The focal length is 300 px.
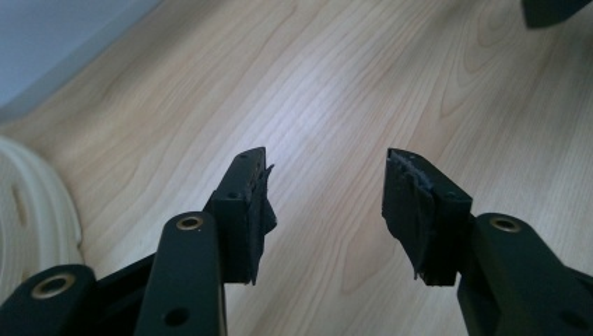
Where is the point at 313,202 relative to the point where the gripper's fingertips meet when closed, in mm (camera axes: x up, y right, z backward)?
(-17, 0, -57)

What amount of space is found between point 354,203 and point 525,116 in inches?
5.37

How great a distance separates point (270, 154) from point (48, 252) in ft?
0.398

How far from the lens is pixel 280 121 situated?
18.6cm

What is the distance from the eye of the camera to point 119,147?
0.171 metres

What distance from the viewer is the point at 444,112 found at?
19.8 cm

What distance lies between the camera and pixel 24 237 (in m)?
0.150

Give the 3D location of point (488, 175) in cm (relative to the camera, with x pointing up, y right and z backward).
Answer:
(-0.5, 11.7, -18.3)

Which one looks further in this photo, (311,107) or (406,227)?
(311,107)

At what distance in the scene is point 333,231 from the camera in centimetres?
16.3

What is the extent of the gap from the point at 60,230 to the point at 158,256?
0.426 ft

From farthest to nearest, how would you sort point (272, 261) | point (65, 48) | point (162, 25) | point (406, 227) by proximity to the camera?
point (162, 25), point (65, 48), point (272, 261), point (406, 227)

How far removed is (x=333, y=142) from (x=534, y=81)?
0.157 meters

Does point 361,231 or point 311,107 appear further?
point 311,107

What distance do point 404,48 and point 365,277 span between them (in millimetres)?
160

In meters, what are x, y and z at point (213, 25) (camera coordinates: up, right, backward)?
(0.099, -0.058, -0.210)

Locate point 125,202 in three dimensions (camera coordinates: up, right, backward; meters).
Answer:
(-0.018, -0.091, -0.160)

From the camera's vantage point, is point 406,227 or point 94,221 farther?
point 94,221

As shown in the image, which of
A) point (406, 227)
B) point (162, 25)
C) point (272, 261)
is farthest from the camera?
point (162, 25)

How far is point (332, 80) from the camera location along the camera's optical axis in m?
0.200

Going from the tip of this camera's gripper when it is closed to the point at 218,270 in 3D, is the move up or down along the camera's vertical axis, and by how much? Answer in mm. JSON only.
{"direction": "down", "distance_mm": 18}

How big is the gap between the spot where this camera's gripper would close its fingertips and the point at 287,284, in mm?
71

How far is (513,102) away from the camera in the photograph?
0.674 ft

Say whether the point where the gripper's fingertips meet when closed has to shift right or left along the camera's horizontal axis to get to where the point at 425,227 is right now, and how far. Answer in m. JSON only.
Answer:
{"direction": "right", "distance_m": 0.024}

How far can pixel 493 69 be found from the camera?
0.215 metres

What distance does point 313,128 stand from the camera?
18.6 centimetres

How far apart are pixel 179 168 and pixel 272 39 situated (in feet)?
0.356
